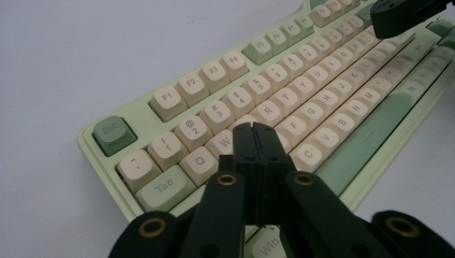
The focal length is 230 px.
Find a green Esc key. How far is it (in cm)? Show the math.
Location: (114, 135)
Opposite edges: (104, 120), (121, 148)
Apparent span = sqrt((121 - 104)**2 + (148 - 120)**2) = 33 px
True span ~ 1.9 cm
Distance from the camera = focal length * true span / apparent span = 230 * 1.9 / 33 = 13.2 cm
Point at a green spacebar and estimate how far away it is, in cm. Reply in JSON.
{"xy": [338, 169], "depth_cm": 13.8}
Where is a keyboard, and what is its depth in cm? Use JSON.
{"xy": [343, 88], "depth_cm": 17.3}
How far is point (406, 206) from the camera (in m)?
0.16
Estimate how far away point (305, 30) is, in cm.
20.4
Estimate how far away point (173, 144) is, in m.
0.13
